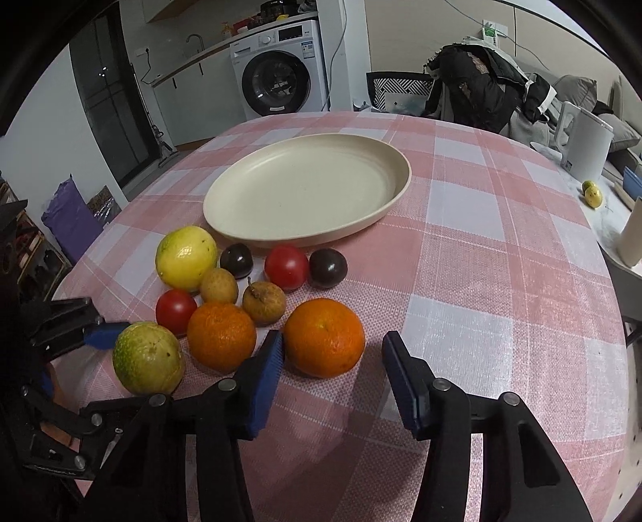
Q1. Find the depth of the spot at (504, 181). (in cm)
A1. 23.0 centimetres

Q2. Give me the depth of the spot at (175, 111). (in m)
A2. 1.598 metres

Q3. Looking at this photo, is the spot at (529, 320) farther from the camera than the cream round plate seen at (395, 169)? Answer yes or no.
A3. no

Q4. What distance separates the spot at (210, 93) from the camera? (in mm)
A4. 1395 millimetres

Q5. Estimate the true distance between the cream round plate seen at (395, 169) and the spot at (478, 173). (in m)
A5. 0.118 metres

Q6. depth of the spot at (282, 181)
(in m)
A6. 0.251 metres

